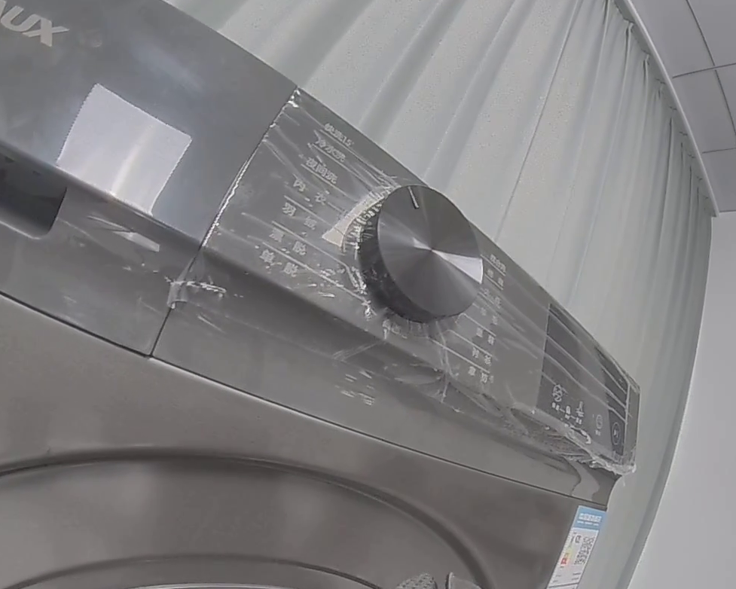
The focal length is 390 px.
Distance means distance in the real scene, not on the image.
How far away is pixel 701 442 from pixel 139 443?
265.9 centimetres

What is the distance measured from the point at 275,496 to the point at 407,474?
0.07 meters

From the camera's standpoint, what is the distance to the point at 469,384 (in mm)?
186

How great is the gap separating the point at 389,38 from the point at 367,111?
22.0 centimetres

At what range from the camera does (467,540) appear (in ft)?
0.65

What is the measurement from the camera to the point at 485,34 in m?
1.00

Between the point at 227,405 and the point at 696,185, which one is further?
the point at 696,185

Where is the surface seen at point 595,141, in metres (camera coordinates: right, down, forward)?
(0.800, -0.594, 1.270)

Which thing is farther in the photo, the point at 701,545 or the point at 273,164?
the point at 701,545

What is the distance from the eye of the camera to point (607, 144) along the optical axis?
1.32 metres

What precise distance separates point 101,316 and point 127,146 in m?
0.06

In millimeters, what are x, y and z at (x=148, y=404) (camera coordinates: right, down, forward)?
(-78, 35, 127)

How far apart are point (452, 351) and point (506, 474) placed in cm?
9.6

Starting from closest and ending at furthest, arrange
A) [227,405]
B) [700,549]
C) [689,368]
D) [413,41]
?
[227,405] < [413,41] < [700,549] < [689,368]

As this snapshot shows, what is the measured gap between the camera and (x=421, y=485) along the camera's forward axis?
18.1 centimetres

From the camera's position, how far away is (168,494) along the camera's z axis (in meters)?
0.13

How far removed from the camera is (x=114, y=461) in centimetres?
12.5

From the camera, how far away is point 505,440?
0.685ft

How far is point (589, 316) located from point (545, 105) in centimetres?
70.5

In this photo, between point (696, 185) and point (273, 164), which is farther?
point (696, 185)

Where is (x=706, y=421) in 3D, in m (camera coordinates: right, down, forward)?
(2.010, 0.674, 1.702)

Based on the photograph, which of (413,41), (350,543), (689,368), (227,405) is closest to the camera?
(227,405)

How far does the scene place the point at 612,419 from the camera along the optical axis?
0.906 feet
